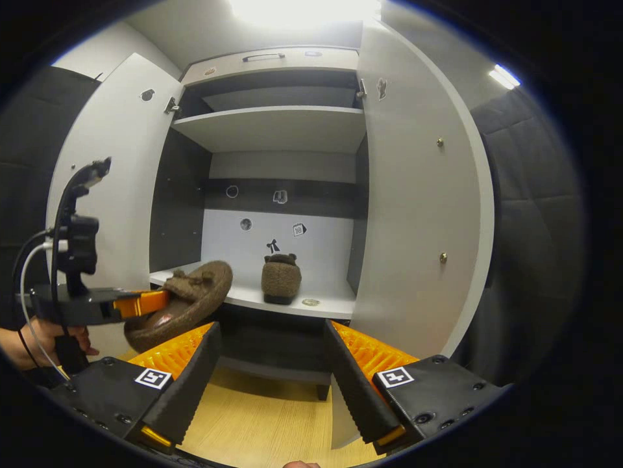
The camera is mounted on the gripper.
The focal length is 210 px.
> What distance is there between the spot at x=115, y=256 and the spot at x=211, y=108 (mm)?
614 millimeters
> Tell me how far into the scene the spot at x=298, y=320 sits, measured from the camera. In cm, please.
62 centimeters
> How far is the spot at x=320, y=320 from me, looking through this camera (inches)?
24 inches
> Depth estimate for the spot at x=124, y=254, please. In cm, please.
29 centimeters
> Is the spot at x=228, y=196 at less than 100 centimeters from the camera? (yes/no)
yes
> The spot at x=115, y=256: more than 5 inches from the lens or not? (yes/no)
yes
